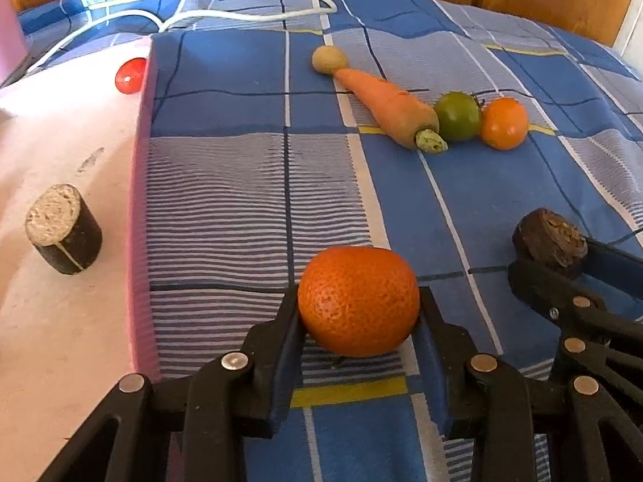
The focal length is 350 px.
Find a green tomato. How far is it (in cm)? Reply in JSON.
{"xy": [458, 116], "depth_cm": 20.2}
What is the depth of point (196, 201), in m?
0.160
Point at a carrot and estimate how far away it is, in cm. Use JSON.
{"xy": [392, 108], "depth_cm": 19.9}
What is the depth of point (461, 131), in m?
0.205
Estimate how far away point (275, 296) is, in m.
0.134
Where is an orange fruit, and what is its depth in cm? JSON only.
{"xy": [502, 123], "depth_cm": 20.6}
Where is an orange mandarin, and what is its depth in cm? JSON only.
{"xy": [358, 300], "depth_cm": 9.6}
